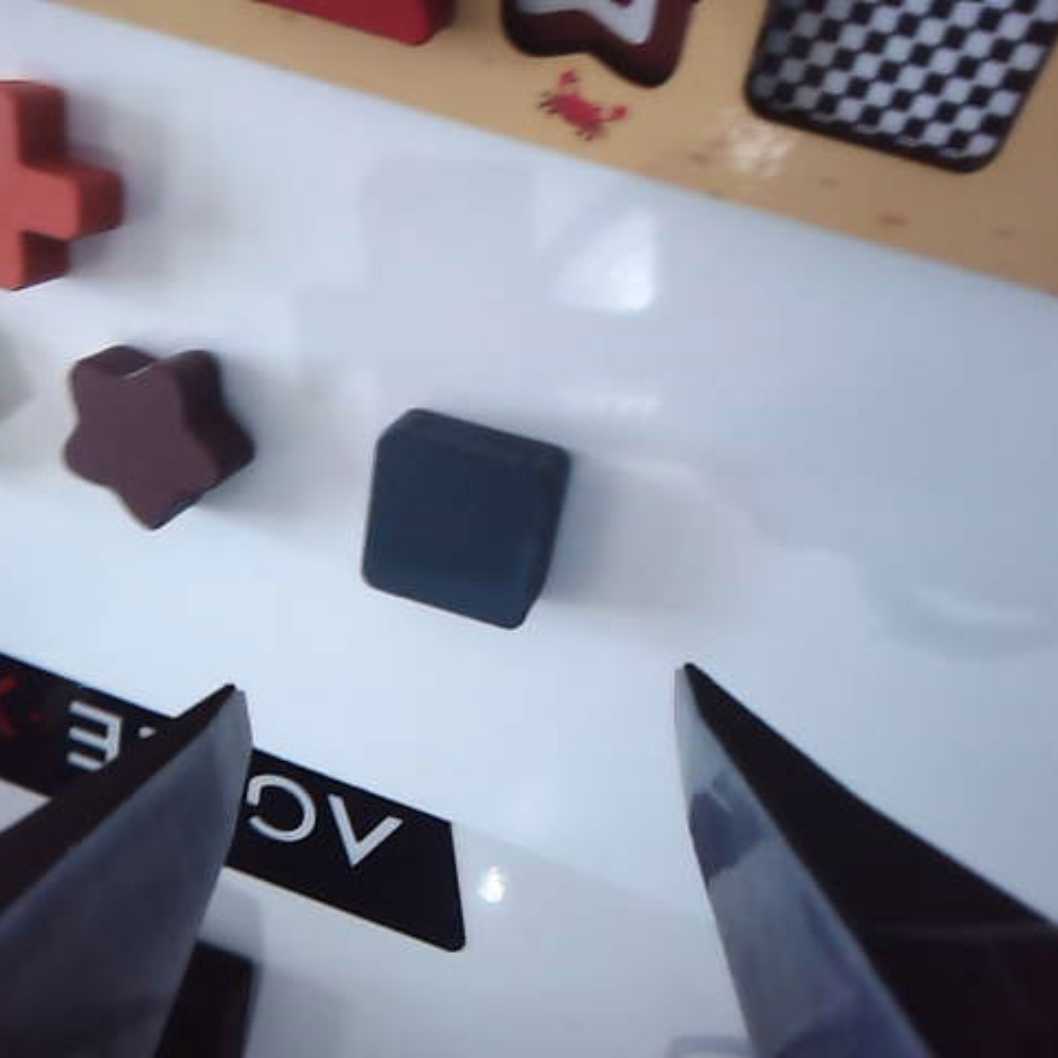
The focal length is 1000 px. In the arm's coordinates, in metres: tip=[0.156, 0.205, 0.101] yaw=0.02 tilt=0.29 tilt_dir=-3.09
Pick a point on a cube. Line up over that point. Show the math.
Cube: pixel (461, 516)
Going straight down, the gripper lands at: (537, 575)
Offset right in the picture ≈ -0.014 m
Offset up in the picture ≈ 0.008 m
Picture right, in the arm's axes = (cos(yaw), sin(yaw)) = (cos(0.02), sin(0.02)) = (1.000, 0.020)
Picture up, in the arm's axes = (-sin(yaw), cos(yaw)) = (-0.020, 1.000)
Move = offset right × picture right + offset up × picture up = -0.014 × (1.000, 0.020) + 0.008 × (-0.020, 1.000) = (-0.014, 0.008) m
New position = tip + move = (0.156, 0.205) + (-0.014, 0.008) = (0.142, 0.213) m
Length of the move = √((-0.014)² + 0.008²) = 0.016 m
Lined up to begin with (within 0.02 m)? 0.016 < 0.02, so yes
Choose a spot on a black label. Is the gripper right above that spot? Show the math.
Black label: pixel (373, 873)
Going straight down, the gripper lands at: (537, 575)
Offset right in the picture ≈ -0.051 m
Offset up in the picture ≈ -0.137 m
Picture right, in the arm's axes = (cos(yaw), sin(yaw)) = (cos(0.02), sin(0.02)) = (1.000, 0.020)
Picture up, in the arm's axes = (-sin(yaw), cos(yaw)) = (-0.020, 1.000)
Move = offset right × picture right + offset up × picture up = -0.051 × (1.000, 0.020) + (-0.137) × (-0.020, 1.000) = (-0.048, -0.138) m
New position = tip + move = (0.156, 0.205) + (-0.048, -0.138) = (0.108, 0.067) m
Length of the move = √((-0.048)² + (-0.138)²) = 0.146 m
Lined up (within 0.02 m)? 0.146 ≥ 0.02, so no
